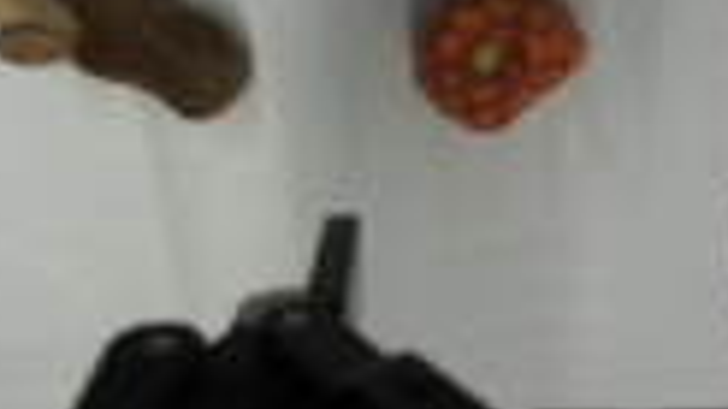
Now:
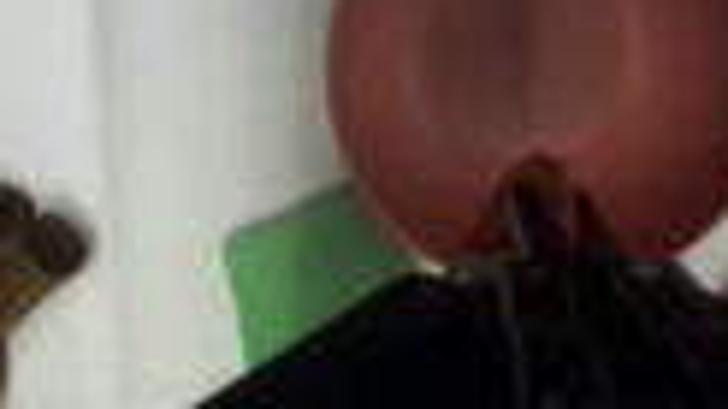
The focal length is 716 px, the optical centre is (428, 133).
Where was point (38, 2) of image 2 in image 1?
out of view
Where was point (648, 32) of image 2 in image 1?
out of view
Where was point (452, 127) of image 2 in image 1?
out of view
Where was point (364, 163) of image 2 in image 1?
out of view
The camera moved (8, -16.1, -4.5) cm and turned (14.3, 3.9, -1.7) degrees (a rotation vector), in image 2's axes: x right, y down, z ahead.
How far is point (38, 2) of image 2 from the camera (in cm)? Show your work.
Match in image 1: out of view, so can't triangulate
Estimated depth ≈ 31.3 cm
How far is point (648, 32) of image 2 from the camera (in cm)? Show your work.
Match in image 1: out of view, so can't triangulate
Estimated depth ≈ 32.0 cm
